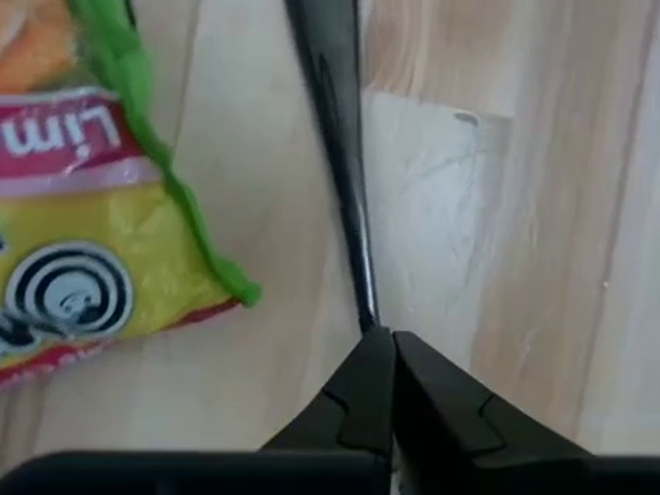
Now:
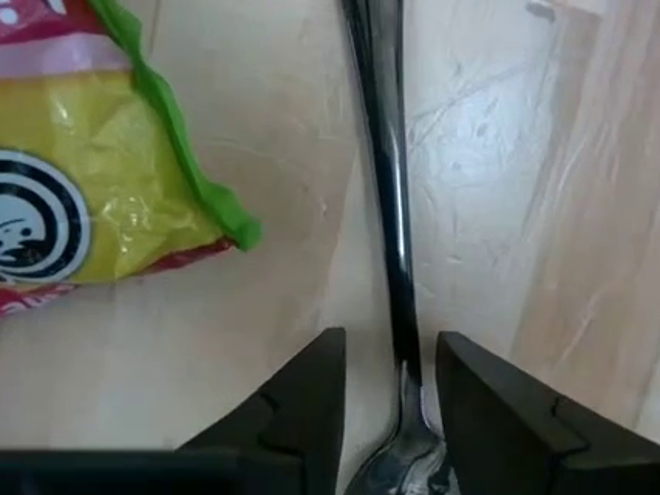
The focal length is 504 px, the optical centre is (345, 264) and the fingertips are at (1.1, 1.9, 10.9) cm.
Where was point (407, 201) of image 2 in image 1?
[373, 265]
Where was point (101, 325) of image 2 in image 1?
[133, 374]
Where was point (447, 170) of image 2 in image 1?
[403, 240]
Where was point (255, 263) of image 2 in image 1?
[255, 320]
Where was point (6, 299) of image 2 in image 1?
[64, 352]
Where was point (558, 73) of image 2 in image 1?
[484, 162]
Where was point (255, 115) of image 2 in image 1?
[252, 205]
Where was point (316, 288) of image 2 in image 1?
[304, 338]
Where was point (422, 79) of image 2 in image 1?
[379, 172]
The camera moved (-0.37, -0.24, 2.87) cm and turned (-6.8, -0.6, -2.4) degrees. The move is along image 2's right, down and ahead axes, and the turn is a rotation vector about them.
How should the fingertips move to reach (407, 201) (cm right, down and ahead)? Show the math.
Same point in image 1: (373, 265)
Lens distortion: small
With the camera's turn undone = (373, 265) rotated by (6.8, 0.6, 2.4) degrees = (380, 206)
Shift in x = 380 - 407 = -27 px
Pixels from centre = 380 - 345 = 35 px
Depth = (focal length * move right - pixels from centre * move ahead) / shift = (504 * (-0.37) - 35 * 2.87) / (-27) = (-186.48 - 100.45) / (-27) = -286.93 / (-27) = 10.6 cm
Right of the camera = (x - centre x) * depth / focal length = (407 - 345) * 10.6 / 504 = 1.3 cm
Down from the camera = (y - centre y) * depth / focal length = (201 - 264) * 10.6 / 504 = -1.3 cm
From the fingertips = (right, down, depth) - fingertips = (1.3, -1.3, 10.6) - (1.1, 1.9, 10.9) = (0.2, -3.2, -0.3) cm
Is that point where the fingertips would close? no
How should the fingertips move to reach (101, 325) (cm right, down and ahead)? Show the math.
Same point in image 1: (133, 374)
Lens distortion: small
With the camera's turn undone = (133, 374) rotated by (6.8, 0.6, 2.4) degrees = (140, 304)
Shift in x = 140 - 101 = 39 px
Pixels from centre = 140 - 345 = -205 px
Depth = (focal length * move right - pixels from centre * move ahead) / shift = (504 * (-0.37) - (-205) * 2.87) / 39 = (-186.48 - (-588.35)) / 39 = 401.87 / 39 = 10.3 cm
Right of the camera = (x - centre x) * depth / focal length = (101 - 345) * 10.3 / 504 = -5.0 cm
Down from the camera = (y - centre y) * depth / focal length = (325 - 264) * 10.3 / 504 = 1.2 cm
From the fingertips = (right, down, depth) - fingertips = (-5.0, 1.2, 10.3) - (1.1, 1.9, 10.9) = (-6.1, -0.7, -0.6) cm
Is that point where the fingertips would close? no
